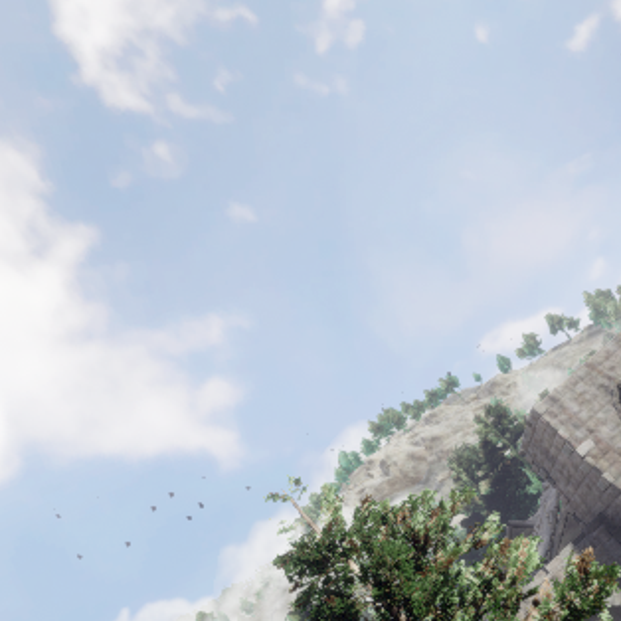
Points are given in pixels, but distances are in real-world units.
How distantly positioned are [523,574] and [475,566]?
1.92 meters

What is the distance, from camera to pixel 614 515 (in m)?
20.8

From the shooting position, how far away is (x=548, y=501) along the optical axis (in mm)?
31504

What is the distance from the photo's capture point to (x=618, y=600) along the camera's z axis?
64.2 feet

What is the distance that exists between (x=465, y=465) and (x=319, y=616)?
52300 mm

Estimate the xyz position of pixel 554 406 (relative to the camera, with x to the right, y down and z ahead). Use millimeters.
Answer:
(8903, 3530, 21445)

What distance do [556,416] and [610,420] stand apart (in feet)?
6.19

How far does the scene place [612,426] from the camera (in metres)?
20.6

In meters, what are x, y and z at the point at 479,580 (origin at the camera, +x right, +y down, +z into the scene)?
(2.78, 4.42, 9.61)

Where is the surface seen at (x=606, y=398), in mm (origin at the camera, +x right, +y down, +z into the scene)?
(10789, 3245, 21246)

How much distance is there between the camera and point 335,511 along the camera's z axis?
10.3 m

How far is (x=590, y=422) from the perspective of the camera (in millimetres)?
20863

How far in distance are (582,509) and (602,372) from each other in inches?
222

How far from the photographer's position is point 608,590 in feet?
26.3

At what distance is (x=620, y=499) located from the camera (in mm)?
19562

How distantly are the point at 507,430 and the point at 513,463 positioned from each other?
10.4ft

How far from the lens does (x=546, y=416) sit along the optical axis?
21301mm

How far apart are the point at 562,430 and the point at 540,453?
2754 millimetres
